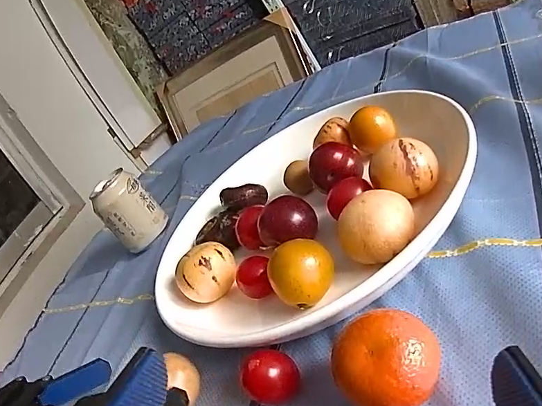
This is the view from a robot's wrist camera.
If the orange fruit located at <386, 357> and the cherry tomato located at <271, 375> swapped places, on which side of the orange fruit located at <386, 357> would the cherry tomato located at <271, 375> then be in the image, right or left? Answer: right
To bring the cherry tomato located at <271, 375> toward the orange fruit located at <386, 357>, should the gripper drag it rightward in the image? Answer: yes
